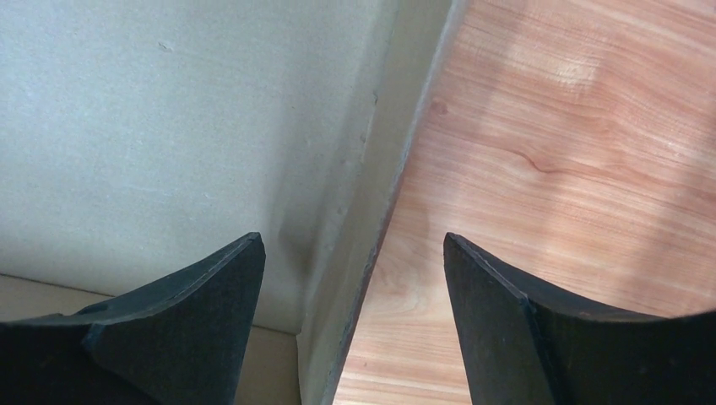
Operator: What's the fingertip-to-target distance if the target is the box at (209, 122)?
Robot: 7.5 cm
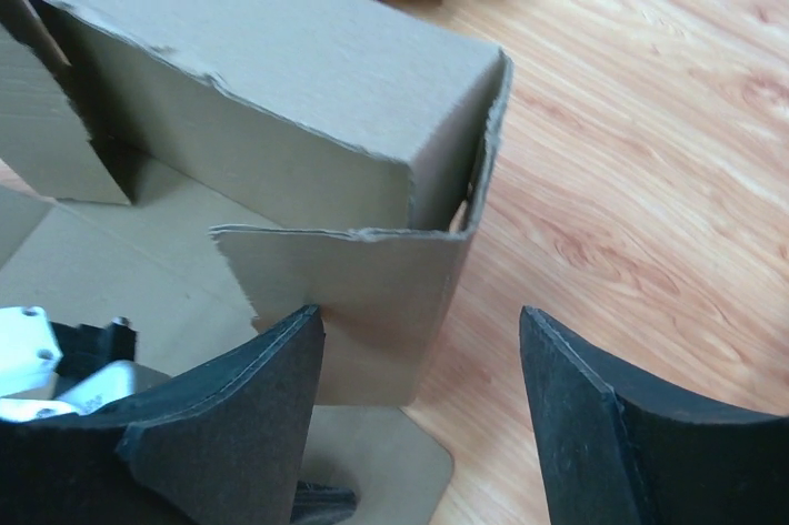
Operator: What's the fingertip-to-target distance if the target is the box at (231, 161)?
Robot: 17.1 cm
